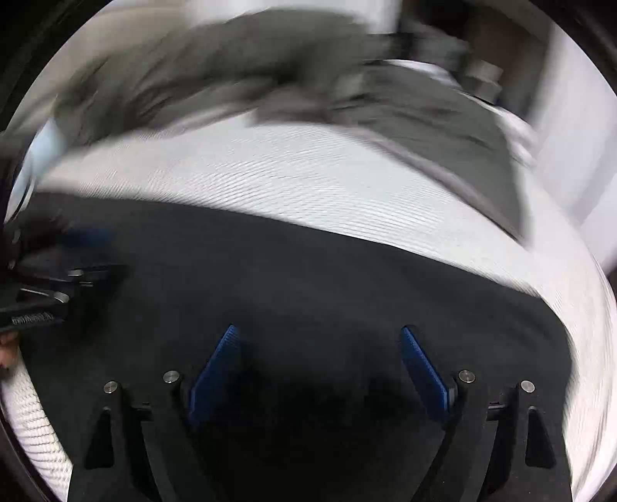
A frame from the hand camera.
1. Find which of the point at x=418, y=155 and the point at x=235, y=88 lies farther from the camera. Answer in a sentence.
That would be the point at x=235, y=88.
2. For this image, determine the depth of the point at x=380, y=133. Answer in a sentence.
The depth is 38.7 cm.
3. As seen in the photo, which lies farther from the camera: the point at x=467, y=428 or the point at x=354, y=63? Answer in a sentence.
That would be the point at x=354, y=63.
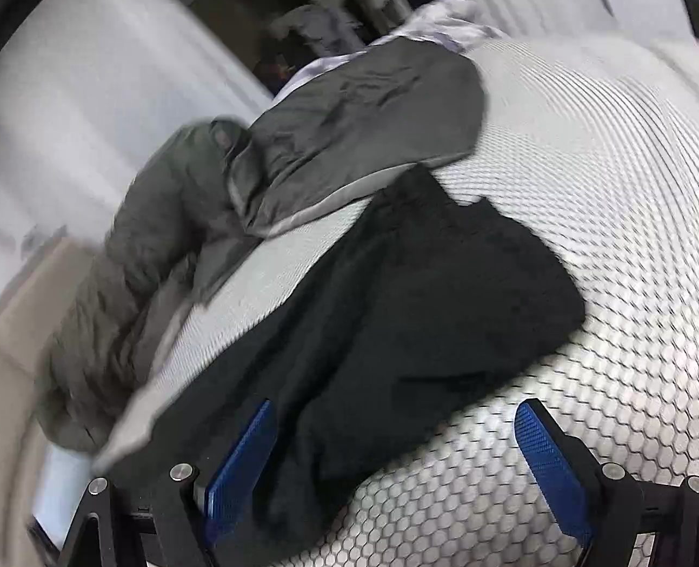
4. Find which of the point at x=211, y=157 and the point at x=583, y=429 lies farther from the camera. Answer in a sentence.
That would be the point at x=211, y=157.
5. For this image, determine the depth of the point at x=221, y=329. Answer in a sentence.
The depth is 55.5 cm.
6. As seen in the photo, which lies farther from the camera: the point at x=343, y=135 or the point at x=354, y=63? Answer in a sentence.
That would be the point at x=354, y=63.
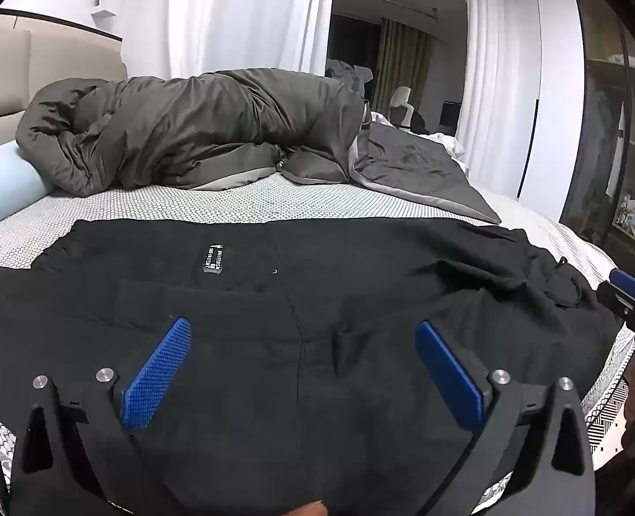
7. Find which of the point at x=315, y=382 and the point at x=283, y=205 lies farther from the camera. Answer in a sentence.
That would be the point at x=283, y=205.
8. For this image, determine the depth of the point at x=284, y=152. Answer in a sentence.
The depth is 73.0 cm.
9. As seen in the photo, which lies farther from the camera: the point at x=417, y=120 or the point at x=406, y=204? Answer in a sentence.
That would be the point at x=417, y=120.
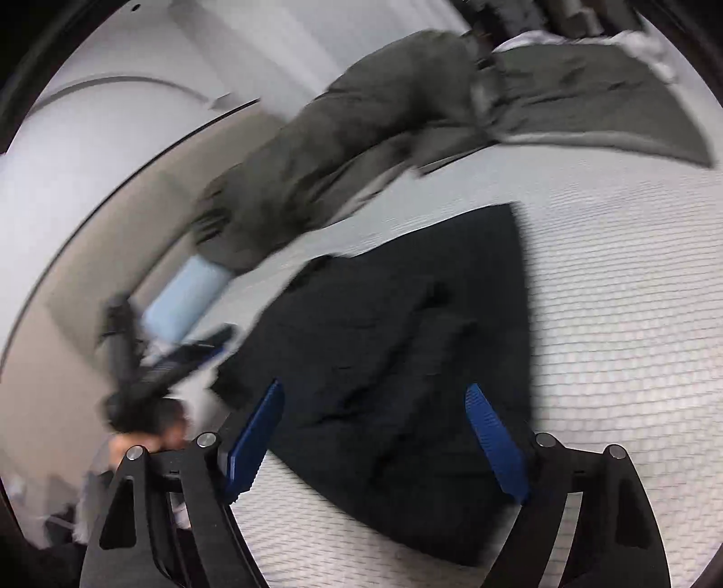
10. Find which of the point at x=187, y=165 and the point at x=260, y=116 lies farther from the camera. Answer in a sentence.
That would be the point at x=260, y=116.
11. For this image, determine the depth of the point at x=546, y=288. Answer in a sentence.
The depth is 22.5 cm.
12. As seen in the photo, which lies farther from the camera: the point at x=257, y=236 or the point at x=137, y=238? Answer in a sentence.
That would be the point at x=137, y=238.
